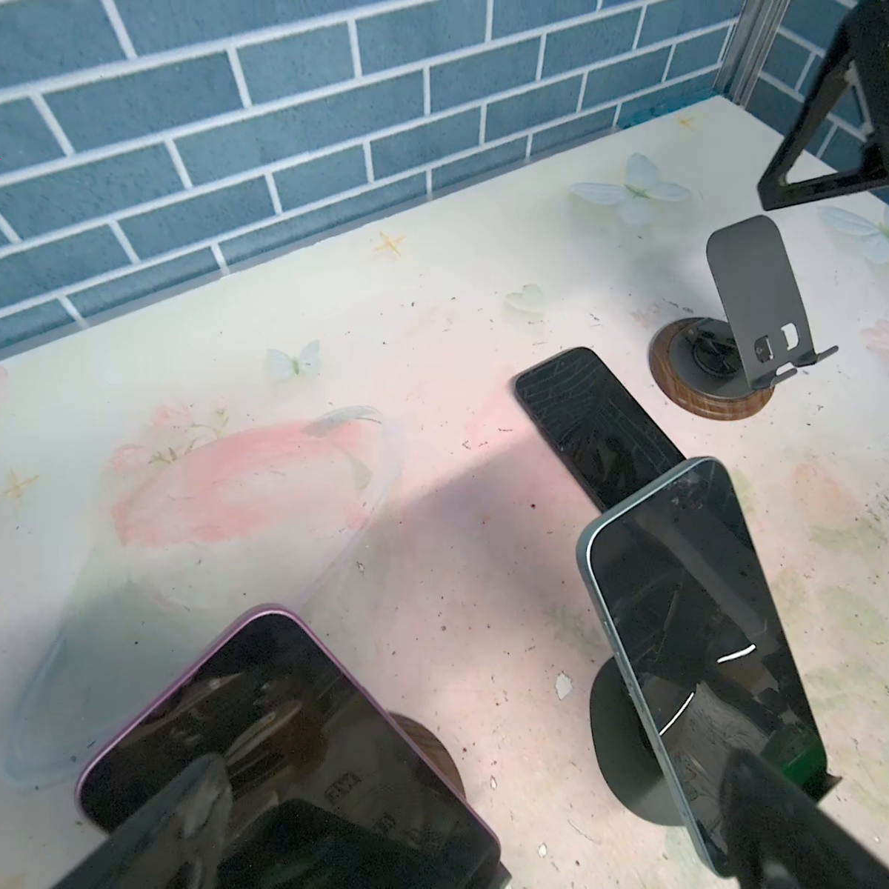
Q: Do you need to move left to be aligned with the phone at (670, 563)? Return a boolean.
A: False
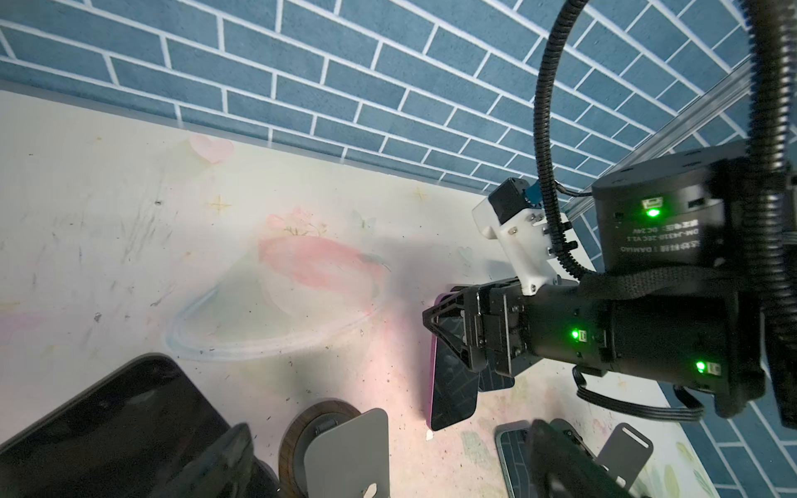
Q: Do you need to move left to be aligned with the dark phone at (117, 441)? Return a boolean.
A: True
